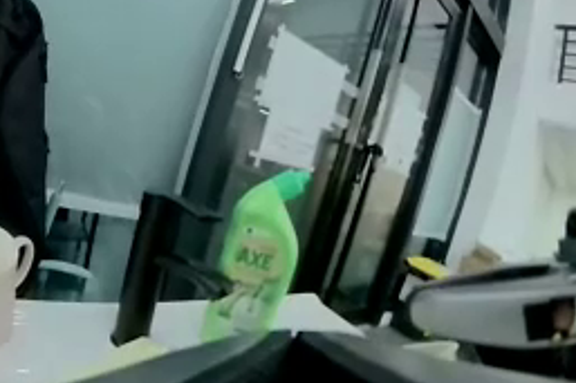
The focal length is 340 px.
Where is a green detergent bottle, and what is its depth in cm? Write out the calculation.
Pixel: (261, 249)
Endpoints: (225, 248), (295, 266)
Span in pixels = √((295 − 225)² + (266 − 248)²) = 72 px
True span ≈ 8.3 cm
Depth = focal length × true span / span in pixels = 340 × 8.3 / 72 = 39.2 cm
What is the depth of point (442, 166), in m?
2.660
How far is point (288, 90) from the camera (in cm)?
145.1
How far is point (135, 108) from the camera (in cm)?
109.8
